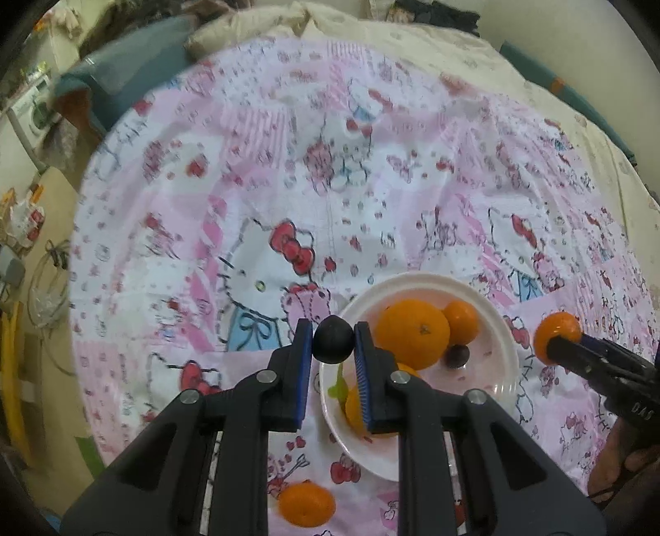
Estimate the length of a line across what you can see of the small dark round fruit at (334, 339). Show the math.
Actual size ≈ 2.3 cm
Opposite edges: (323, 363), (344, 320)
Size in the image = √((344 - 323)² + (363 - 320)²) = 48 px
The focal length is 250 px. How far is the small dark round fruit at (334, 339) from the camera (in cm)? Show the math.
Depth = focal length · actual size / size in the image = 250 · 2.3 / 48 = 12.0 cm
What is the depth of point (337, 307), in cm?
22.5
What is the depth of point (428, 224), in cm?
26.2
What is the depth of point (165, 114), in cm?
22.7
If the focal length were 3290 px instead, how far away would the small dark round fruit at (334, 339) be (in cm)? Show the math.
Depth = focal length · actual size / size in the image = 3290 · 2.3 / 48 = 157.6 cm
